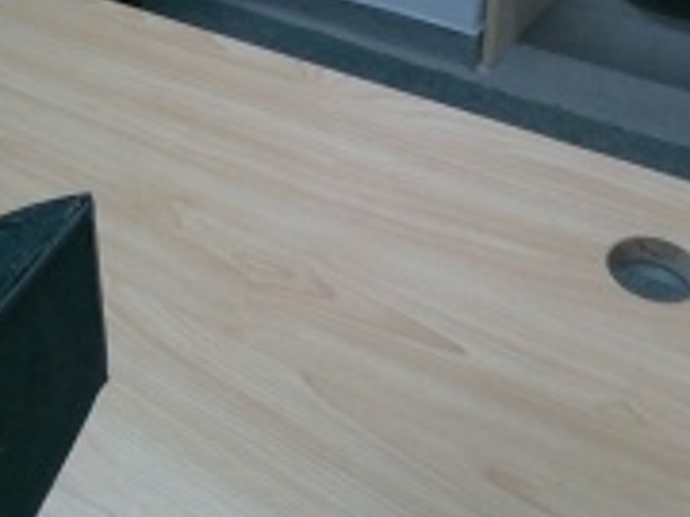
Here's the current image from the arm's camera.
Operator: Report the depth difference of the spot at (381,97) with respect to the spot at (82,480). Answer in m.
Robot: 0.210
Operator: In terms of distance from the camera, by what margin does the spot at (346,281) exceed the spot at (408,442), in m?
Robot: 0.070
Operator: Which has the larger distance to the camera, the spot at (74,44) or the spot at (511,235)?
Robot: spot at (74,44)
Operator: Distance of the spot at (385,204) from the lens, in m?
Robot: 0.473
